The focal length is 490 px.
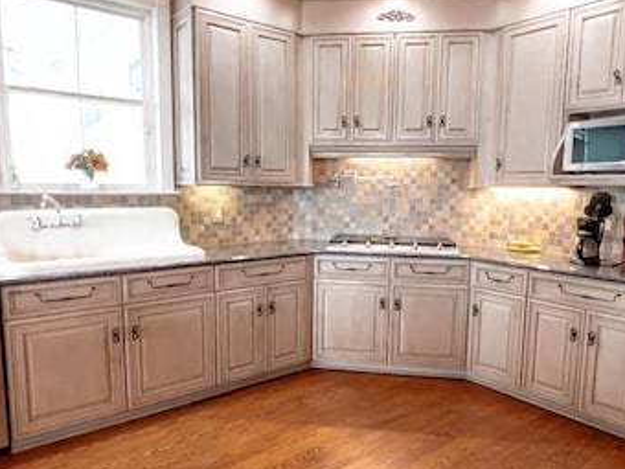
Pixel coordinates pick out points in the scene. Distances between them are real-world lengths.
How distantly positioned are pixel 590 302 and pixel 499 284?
1.86 feet

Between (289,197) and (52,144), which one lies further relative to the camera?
(289,197)

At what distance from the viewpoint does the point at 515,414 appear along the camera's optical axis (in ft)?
9.39

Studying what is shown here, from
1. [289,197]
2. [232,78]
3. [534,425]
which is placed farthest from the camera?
[289,197]

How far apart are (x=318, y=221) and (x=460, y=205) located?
1112mm

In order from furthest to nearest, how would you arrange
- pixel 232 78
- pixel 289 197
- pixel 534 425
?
pixel 289 197
pixel 232 78
pixel 534 425

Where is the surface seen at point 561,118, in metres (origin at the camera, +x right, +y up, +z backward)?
(1.54, 0.71, -3.03)

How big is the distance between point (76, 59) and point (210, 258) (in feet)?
4.74

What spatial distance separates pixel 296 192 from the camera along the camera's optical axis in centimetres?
400

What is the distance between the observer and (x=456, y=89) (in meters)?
3.44

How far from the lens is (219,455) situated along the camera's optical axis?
7.91 ft

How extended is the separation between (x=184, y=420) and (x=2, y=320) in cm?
108

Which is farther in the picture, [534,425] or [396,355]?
[396,355]

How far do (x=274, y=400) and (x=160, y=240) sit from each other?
1256mm

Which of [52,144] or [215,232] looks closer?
[52,144]

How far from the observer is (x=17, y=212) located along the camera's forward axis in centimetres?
273

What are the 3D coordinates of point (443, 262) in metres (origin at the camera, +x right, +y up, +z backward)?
(0.88, -0.19, -3.27)

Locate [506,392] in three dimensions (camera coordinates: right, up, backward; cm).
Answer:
(124, -102, -312)

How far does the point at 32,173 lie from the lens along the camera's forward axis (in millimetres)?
2866

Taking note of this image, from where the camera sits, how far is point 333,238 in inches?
152

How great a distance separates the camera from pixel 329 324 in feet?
11.4

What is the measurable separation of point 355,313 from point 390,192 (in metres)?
1.04

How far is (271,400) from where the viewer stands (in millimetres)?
3049
